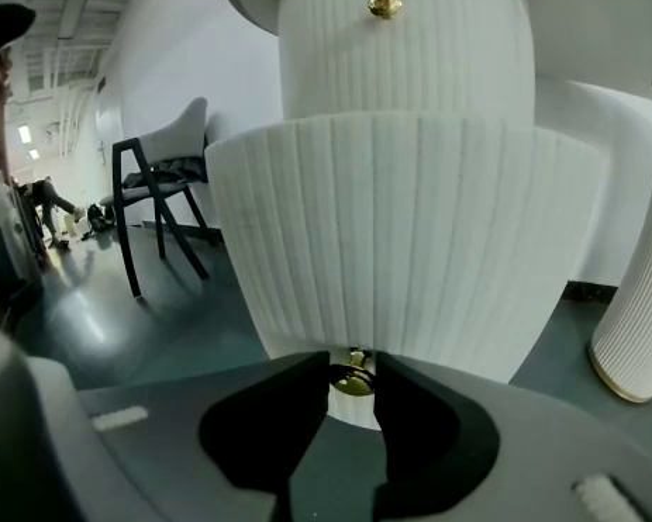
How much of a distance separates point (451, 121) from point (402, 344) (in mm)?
102

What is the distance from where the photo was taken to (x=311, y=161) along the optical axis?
0.249 feet

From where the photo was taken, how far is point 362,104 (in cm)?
14.9

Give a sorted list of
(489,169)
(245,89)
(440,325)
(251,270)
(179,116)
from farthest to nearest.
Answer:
1. (245,89)
2. (179,116)
3. (251,270)
4. (440,325)
5. (489,169)

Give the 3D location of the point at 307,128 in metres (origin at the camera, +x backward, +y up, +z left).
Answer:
(-0.072, 0.050, 0.008)

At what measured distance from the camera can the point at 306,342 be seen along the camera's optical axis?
12.2cm

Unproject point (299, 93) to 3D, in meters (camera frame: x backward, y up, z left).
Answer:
(-0.190, 0.177, 0.033)

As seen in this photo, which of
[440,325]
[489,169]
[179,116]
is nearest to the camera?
[489,169]

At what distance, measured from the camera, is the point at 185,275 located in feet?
3.153

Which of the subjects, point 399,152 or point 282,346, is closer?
point 399,152

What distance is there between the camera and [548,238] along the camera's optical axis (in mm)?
66

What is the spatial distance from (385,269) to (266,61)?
0.995 m

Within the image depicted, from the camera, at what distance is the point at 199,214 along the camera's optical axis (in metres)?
1.161

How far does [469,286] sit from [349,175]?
71mm

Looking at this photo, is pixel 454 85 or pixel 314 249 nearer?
pixel 314 249

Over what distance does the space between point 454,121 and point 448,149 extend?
11mm

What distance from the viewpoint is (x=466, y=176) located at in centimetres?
6.4

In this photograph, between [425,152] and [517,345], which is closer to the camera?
[425,152]

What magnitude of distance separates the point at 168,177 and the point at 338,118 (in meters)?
1.043

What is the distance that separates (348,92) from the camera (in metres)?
0.150

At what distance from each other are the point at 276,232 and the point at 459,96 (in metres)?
0.174

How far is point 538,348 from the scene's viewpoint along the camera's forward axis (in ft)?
1.350

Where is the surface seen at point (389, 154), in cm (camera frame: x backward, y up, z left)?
(-6.5, 3.7, -2.1)
